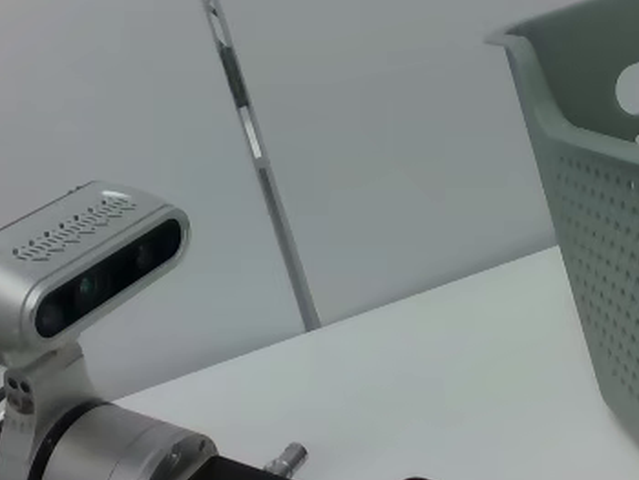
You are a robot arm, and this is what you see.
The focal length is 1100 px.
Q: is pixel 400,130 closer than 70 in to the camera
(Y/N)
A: Y
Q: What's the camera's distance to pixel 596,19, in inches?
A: 21.2 in
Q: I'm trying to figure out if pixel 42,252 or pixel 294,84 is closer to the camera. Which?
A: pixel 42,252
